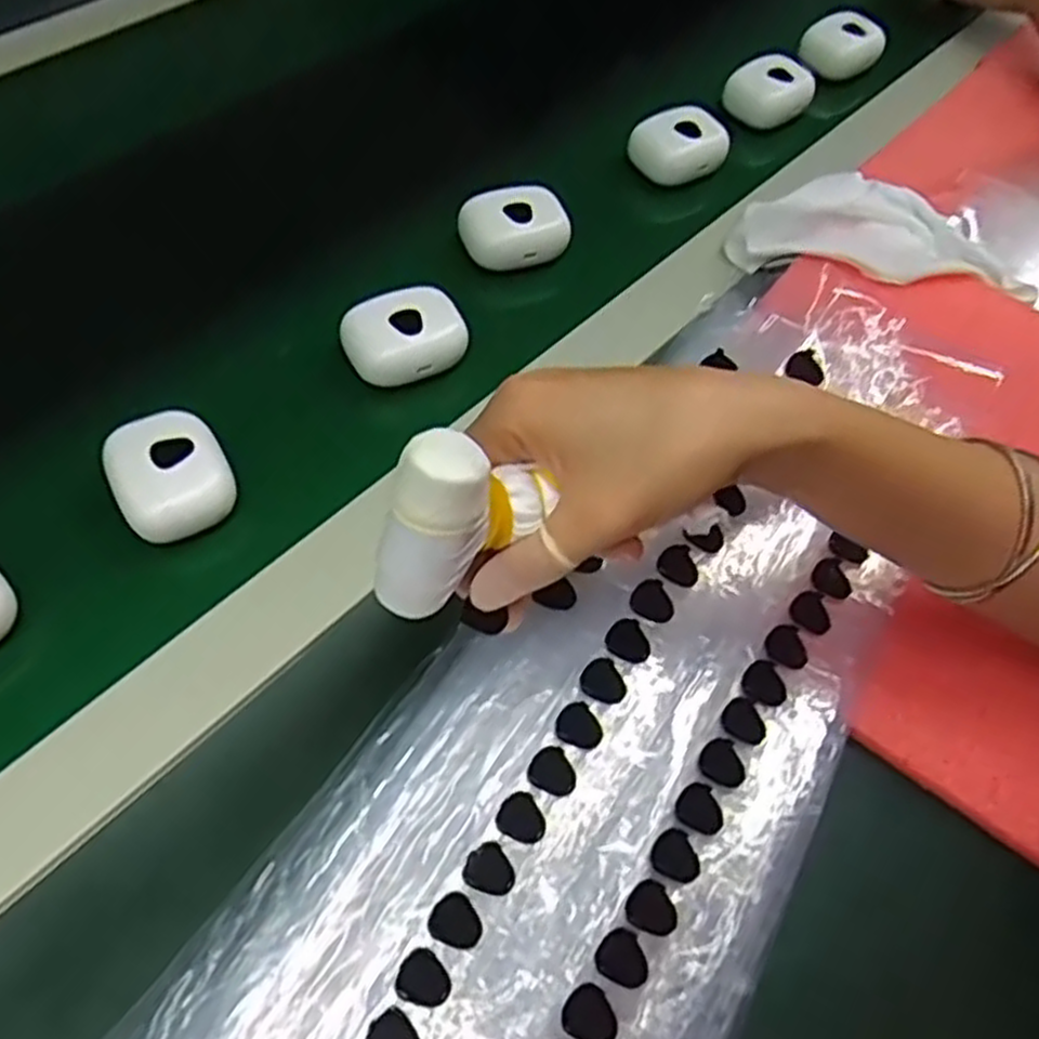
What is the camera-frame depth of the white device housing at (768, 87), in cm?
54.5
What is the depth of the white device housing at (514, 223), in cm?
46.6
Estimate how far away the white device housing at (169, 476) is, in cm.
36.3
